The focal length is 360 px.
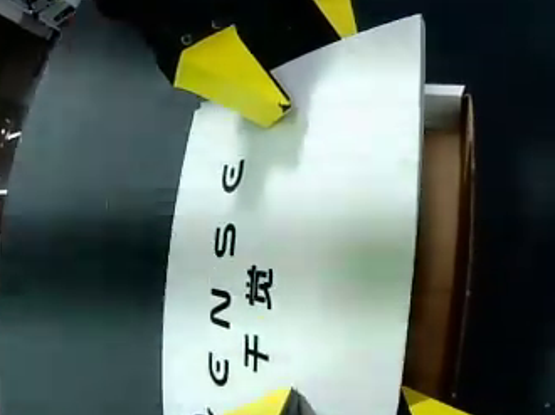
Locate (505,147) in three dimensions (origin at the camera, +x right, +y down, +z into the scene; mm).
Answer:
(114, -36, 154)

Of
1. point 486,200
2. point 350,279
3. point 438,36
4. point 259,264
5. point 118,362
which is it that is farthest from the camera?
point 118,362

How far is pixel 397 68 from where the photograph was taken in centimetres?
9.9

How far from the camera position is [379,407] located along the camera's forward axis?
0.084 meters

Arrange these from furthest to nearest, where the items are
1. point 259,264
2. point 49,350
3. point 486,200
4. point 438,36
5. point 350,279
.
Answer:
point 49,350 > point 438,36 > point 486,200 > point 259,264 > point 350,279

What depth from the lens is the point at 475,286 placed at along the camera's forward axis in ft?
0.485

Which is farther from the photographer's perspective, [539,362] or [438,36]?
[438,36]

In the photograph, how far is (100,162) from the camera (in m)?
0.296

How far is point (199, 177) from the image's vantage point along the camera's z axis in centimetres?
16.3

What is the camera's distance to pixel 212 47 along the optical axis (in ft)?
0.357

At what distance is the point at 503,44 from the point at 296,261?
0.178m

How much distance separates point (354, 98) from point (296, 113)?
0.079ft

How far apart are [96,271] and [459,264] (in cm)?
27.1

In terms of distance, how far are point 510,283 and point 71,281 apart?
343 mm

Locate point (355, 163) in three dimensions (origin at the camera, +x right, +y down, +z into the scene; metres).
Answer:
(0.023, -0.013, 0.102)

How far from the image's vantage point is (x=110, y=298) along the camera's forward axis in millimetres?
257

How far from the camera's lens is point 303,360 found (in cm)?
10.3

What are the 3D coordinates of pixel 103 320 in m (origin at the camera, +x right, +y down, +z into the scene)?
(-0.147, 0.085, 0.258)

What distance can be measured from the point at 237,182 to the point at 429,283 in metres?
0.084

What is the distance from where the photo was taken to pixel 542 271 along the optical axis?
13.4cm

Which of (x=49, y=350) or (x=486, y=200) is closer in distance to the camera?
(x=486, y=200)

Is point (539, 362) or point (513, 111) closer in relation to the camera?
point (539, 362)

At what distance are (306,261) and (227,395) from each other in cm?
6.6
